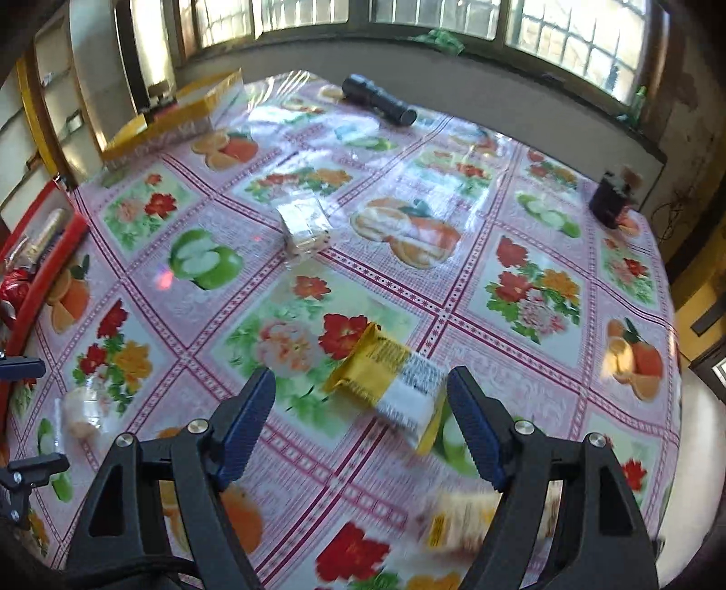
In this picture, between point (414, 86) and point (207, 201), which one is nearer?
point (207, 201)

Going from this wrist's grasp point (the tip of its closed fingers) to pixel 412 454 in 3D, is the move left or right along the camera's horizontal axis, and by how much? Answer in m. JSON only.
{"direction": "right", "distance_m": 0.026}

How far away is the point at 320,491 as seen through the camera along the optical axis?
0.117 metres

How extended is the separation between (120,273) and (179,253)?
0.224ft

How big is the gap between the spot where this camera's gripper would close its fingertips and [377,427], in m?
0.033

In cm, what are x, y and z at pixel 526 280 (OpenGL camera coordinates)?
(13.2, 1.5, -19.4)

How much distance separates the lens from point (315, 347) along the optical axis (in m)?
0.162

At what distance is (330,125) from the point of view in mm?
321

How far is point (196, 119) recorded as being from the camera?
0.803 feet

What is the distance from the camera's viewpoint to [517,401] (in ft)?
0.467

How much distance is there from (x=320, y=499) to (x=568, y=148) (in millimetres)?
1176

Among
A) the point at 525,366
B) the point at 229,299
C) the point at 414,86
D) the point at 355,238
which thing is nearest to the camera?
the point at 525,366

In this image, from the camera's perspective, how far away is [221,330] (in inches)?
6.51

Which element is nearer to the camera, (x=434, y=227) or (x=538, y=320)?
(x=538, y=320)

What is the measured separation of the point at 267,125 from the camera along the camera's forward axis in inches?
11.65

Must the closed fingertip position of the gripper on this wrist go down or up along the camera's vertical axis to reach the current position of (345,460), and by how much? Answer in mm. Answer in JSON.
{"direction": "down", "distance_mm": 46}

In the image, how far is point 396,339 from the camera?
166mm

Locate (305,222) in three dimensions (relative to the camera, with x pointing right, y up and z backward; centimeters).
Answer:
(-3.9, 5.5, -19.3)

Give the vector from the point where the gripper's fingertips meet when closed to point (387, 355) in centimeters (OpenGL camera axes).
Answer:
(1.4, 0.7, -1.6)

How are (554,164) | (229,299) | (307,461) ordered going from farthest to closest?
(554,164)
(229,299)
(307,461)

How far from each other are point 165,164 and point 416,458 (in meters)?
0.369

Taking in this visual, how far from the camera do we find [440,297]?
183 millimetres

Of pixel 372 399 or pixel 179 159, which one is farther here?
pixel 179 159

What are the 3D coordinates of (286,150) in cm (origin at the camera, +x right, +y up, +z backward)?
(-8.6, 17.4, -28.6)

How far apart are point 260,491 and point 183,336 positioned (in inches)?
4.40

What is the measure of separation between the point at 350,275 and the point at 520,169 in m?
0.291

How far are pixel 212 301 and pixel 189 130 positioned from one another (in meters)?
0.252
